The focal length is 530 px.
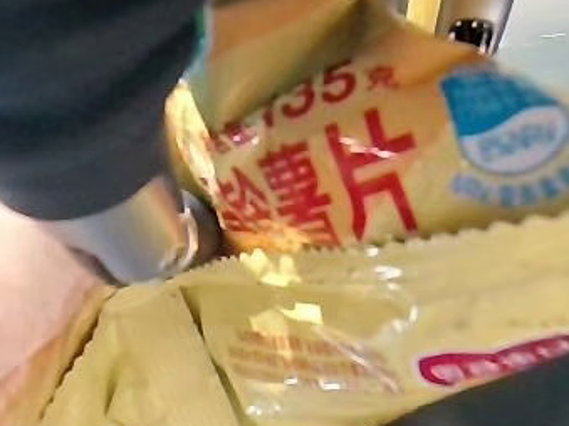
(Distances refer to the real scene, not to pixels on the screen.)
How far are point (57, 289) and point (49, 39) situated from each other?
0.237ft

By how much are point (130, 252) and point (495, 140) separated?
0.070 metres

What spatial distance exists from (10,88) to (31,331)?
0.248ft

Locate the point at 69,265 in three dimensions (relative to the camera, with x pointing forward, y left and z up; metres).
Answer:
(0.109, 0.044, -0.011)

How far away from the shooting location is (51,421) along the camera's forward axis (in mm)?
137

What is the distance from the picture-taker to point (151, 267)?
10.4cm

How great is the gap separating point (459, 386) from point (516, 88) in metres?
0.060

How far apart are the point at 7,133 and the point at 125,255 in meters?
0.042

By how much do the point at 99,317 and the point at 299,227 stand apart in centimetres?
6.3

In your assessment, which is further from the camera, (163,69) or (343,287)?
(343,287)

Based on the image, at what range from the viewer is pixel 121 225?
93mm

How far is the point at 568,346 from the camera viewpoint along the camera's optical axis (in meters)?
0.099

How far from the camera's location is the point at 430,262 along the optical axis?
10.1cm

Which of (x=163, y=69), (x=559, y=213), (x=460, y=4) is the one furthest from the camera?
(x=460, y=4)

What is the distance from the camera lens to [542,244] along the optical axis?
0.302 feet

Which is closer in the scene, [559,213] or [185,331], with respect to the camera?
[559,213]

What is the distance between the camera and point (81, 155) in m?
0.068

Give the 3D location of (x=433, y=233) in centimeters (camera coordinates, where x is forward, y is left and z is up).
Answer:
(10.3, -2.9, -0.4)

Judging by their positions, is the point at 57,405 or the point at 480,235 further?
the point at 57,405

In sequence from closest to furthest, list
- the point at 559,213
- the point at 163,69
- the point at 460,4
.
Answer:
the point at 163,69
the point at 559,213
the point at 460,4

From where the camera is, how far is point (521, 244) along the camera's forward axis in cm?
9.3

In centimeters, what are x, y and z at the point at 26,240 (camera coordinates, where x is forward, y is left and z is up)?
(10.6, 5.1, -0.5)

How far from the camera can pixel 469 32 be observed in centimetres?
12.5
